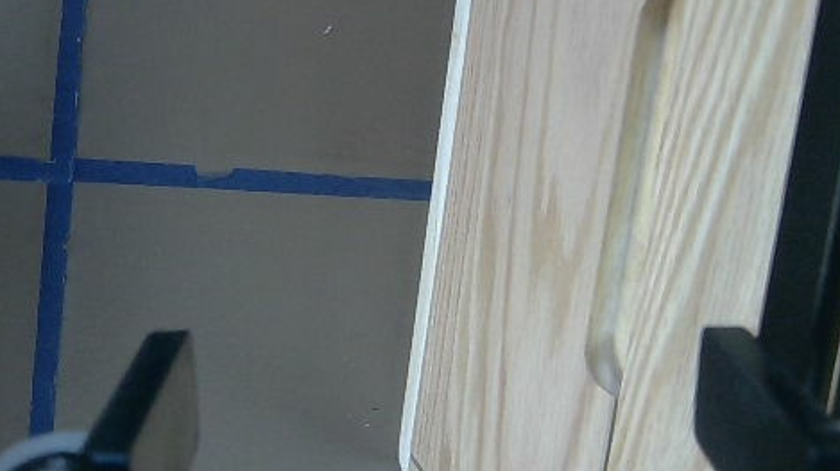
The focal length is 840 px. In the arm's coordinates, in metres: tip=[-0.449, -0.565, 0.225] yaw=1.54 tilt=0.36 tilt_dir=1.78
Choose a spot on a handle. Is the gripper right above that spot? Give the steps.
Handle: pixel (634, 201)
Where the gripper would land: (249, 183)
Gap right in the image ≈ 0.086 m
Gap up in the image ≈ 0.014 m, after correcting for the viewing angle (in raw pixels, the point is below the landing spot)
Image right, in the arm's axes = (cos(yaw), sin(yaw)) = (cos(1.54), sin(1.54)) = (0.031, 1.000)
Image up, in the arm's axes = (-sin(yaw), cos(yaw)) = (-1.000, 0.031)
Move = gap right × image right + gap up × image up = 0.086 × (0.031, 1.000) + 0.014 × (-1.000, 0.031) = (-0.011, 0.086) m
New position = tip + move = (-0.449, -0.565) + (-0.011, 0.086) = (-0.460, -0.479) m
Distance to move = √((-0.011)² + 0.086²) = 0.087 m
Lined up (within 0.02 m)? 0.087 ≥ 0.02, so no
